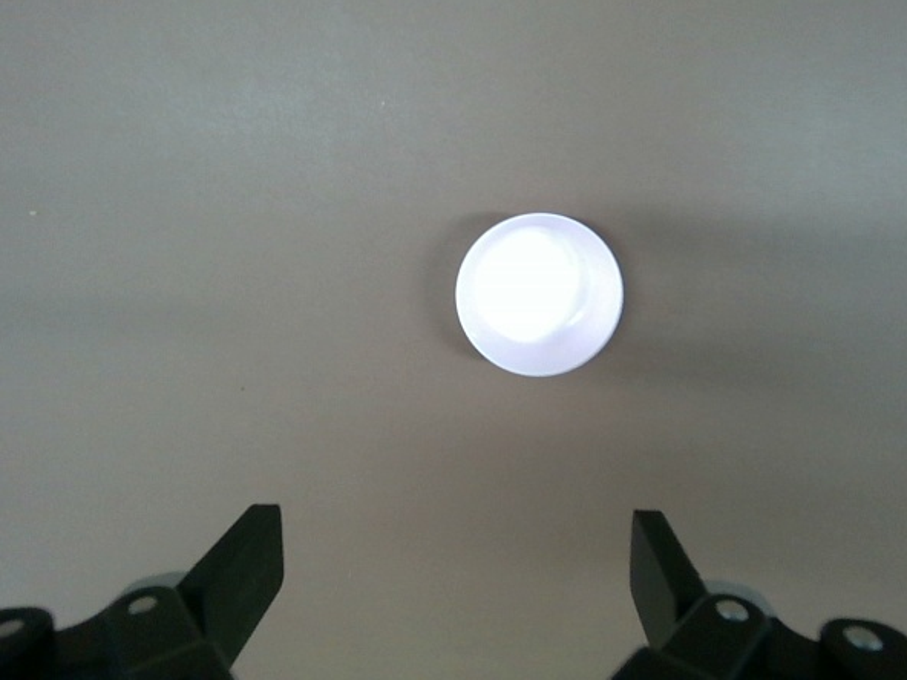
(1) Next target the white bowl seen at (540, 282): what gripper-frame move gets the fingertips there (centimetres)?
Solution: To get to the white bowl: 4.4 cm to the right, 6.4 cm up and 29.3 cm forward.
